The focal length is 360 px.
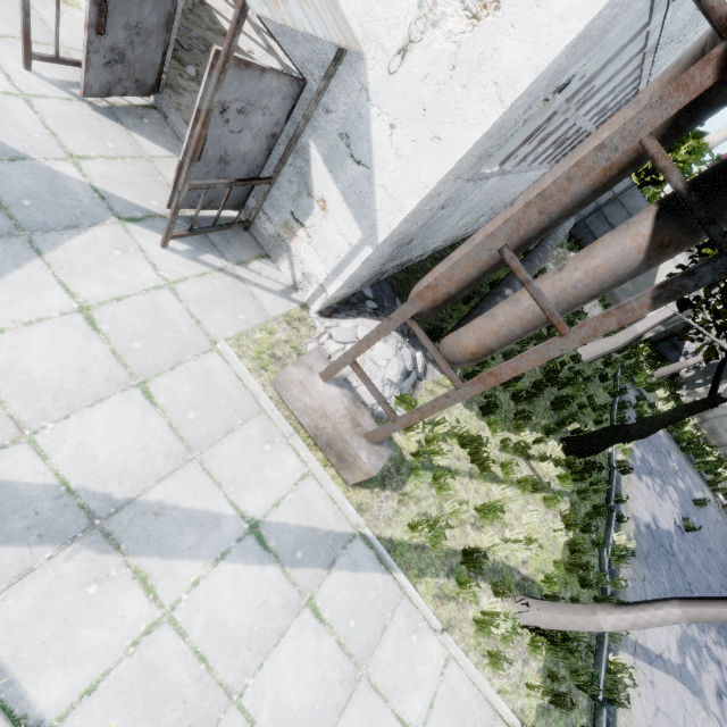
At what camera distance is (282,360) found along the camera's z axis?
5199mm

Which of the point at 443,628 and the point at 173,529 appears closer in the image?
the point at 173,529

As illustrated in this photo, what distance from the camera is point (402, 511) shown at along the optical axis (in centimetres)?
529

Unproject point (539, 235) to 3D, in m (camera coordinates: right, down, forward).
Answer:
(2.06, -1.50, 4.26)

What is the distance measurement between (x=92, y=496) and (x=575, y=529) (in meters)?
8.23

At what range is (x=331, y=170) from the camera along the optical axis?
474cm

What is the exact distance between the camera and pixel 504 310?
15.7ft

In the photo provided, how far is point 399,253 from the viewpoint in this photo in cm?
641

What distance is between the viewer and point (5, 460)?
10.0ft

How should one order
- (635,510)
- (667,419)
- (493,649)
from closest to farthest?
1. (493,649)
2. (667,419)
3. (635,510)

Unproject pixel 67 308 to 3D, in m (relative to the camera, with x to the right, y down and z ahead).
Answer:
(-3.13, -0.58, 3.84)

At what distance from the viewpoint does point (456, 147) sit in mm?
3850

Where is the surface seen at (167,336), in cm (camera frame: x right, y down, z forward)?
(-235, -32, 435)

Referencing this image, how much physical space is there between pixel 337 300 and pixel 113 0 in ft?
15.1

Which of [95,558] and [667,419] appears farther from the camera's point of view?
[667,419]

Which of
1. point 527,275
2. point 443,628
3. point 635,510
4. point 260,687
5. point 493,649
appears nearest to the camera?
point 527,275

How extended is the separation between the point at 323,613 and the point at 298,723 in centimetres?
88

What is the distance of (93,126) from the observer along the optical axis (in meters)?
5.04

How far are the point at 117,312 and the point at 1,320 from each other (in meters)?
0.95

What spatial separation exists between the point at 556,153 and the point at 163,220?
9.74 meters

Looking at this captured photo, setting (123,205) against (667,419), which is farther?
(667,419)

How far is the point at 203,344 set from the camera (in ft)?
15.0

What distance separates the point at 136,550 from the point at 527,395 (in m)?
8.42
